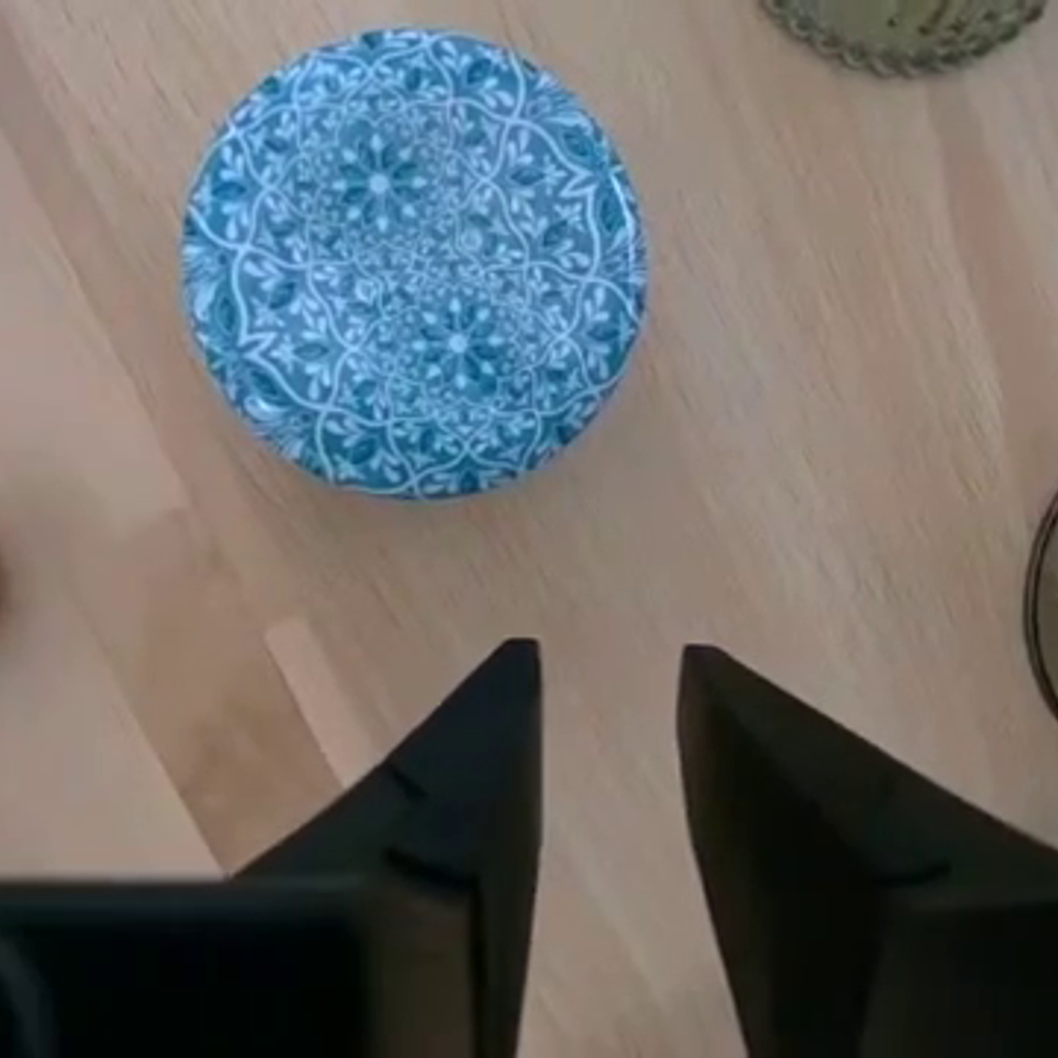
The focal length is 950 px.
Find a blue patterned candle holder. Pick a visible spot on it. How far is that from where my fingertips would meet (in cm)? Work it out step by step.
Where the fingertips would meet: at (622, 688), depth ≈ 10.9 cm
Blue patterned candle holder: at (412, 245), depth ≈ 11.5 cm
Ahead = object depth - fingertip depth = 11.5 - 10.9 = 0.6 cm
Right of the fingertips ≈ -2.5 cm
Down from the fingertips ≈ -5.2 cm
Distance = sqrt(ahead^2 + right^2 + down^2) = sqrt(0.6^2 + (-2.5)^2 + (-5.2)^2) = 5.8 cm
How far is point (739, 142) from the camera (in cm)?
16.6
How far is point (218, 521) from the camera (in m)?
0.303
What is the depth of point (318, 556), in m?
0.308
